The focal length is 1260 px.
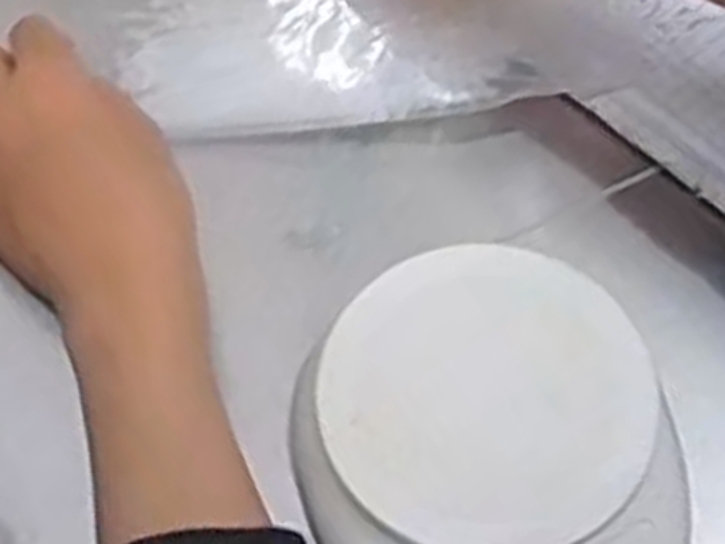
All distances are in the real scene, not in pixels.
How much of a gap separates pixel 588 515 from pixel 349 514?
73mm

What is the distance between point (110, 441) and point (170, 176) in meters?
0.096

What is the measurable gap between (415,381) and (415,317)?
0.022m

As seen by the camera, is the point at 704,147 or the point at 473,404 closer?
the point at 473,404

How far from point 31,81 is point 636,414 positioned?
227mm

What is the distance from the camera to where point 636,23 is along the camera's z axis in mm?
496

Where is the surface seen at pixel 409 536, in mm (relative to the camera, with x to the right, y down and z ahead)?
(14, 79, 376)

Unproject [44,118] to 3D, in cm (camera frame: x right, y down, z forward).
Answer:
(-10.5, -5.0, 41.6)

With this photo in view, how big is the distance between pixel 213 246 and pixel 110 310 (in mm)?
82

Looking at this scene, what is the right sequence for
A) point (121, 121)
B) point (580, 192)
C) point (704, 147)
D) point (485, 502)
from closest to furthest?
point (485, 502) → point (121, 121) → point (704, 147) → point (580, 192)

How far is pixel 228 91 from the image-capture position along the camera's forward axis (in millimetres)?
473

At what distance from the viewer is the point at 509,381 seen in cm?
40.0

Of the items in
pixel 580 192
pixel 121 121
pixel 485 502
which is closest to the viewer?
pixel 485 502

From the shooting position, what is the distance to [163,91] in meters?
0.476

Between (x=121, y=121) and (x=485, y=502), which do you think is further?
(x=121, y=121)

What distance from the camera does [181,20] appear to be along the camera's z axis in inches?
19.51

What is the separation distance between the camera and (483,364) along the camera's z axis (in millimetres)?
402

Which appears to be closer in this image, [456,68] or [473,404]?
[473,404]

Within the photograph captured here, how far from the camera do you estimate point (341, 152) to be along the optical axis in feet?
1.618

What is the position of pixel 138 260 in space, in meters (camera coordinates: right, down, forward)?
(-0.071, -0.004, 0.399)

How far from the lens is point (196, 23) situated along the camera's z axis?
491 mm

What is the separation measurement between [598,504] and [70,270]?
18.0 centimetres

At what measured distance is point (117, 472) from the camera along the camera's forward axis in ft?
1.232
